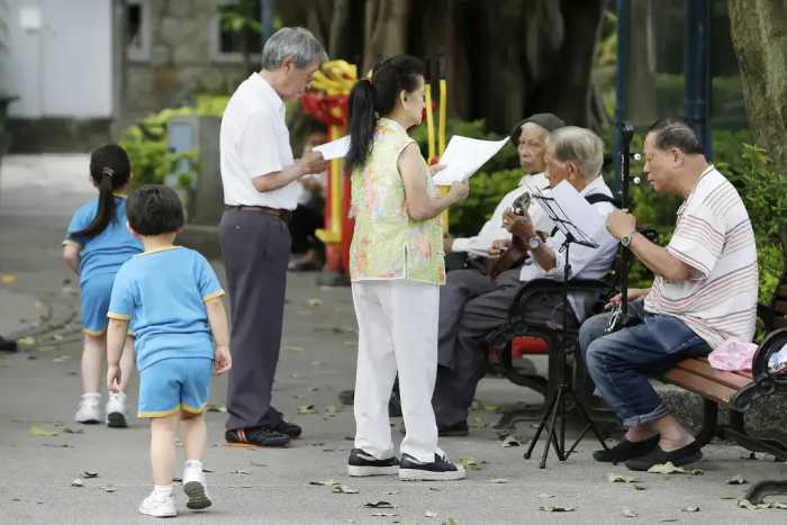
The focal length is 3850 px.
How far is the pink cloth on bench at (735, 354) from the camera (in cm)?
1606.2
